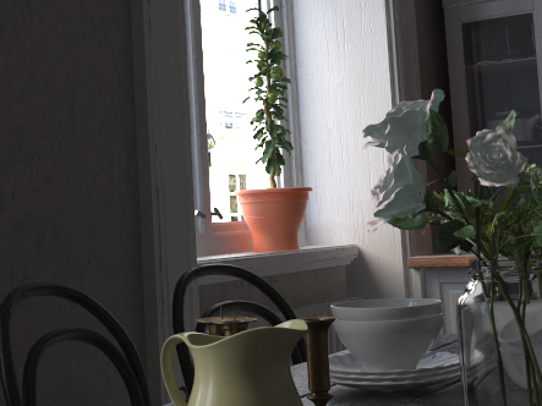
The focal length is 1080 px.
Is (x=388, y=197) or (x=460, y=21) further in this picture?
(x=460, y=21)

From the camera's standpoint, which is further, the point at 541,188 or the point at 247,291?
the point at 247,291

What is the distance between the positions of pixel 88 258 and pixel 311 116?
1828 millimetres

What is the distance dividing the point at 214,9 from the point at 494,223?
9.59m

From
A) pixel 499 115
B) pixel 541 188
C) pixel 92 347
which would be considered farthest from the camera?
pixel 499 115

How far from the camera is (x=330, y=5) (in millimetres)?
3919

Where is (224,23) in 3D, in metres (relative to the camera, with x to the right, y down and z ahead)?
(-0.46, -1.79, 10.72)

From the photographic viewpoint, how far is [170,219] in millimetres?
2499

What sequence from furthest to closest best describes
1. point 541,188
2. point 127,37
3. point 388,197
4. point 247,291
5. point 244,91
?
point 244,91
point 247,291
point 127,37
point 541,188
point 388,197

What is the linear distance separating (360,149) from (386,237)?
1.06 ft

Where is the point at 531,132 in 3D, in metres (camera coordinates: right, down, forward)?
(0.95, -0.26, 4.04)

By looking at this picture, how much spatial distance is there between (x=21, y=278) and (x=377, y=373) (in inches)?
30.2

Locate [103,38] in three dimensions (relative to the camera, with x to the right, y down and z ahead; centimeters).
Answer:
(-37, -36, 235)

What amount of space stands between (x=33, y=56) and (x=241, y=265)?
1.18m

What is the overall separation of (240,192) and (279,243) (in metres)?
0.21

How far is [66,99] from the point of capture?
2.23m

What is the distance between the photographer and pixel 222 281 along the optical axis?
123 inches

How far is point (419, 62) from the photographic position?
409 centimetres

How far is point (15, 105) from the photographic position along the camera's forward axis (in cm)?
209

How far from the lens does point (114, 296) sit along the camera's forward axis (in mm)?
2342

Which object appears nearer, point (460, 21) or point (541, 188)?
point (541, 188)

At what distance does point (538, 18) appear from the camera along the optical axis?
401cm

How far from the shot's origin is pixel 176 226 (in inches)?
99.2
